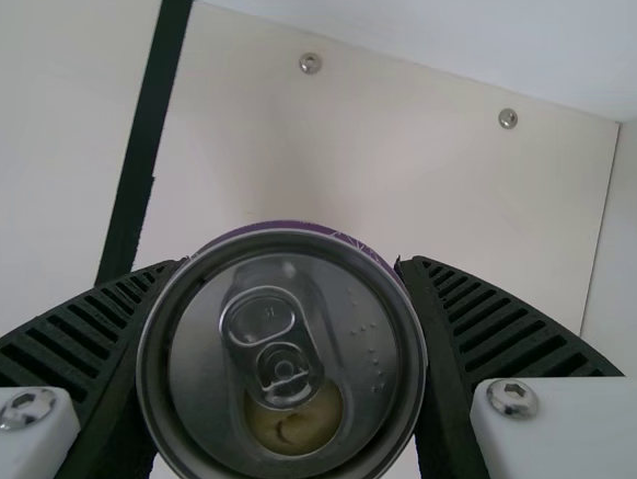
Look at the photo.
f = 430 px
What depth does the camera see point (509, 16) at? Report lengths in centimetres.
about 22.2 centimetres
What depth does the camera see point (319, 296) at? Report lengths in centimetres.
about 8.5 centimetres
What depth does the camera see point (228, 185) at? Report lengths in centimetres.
about 26.8 centimetres
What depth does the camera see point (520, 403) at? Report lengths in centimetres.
about 6.1 centimetres
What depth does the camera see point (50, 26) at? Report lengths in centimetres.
about 25.9 centimetres
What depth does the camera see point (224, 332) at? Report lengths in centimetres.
about 8.2 centimetres
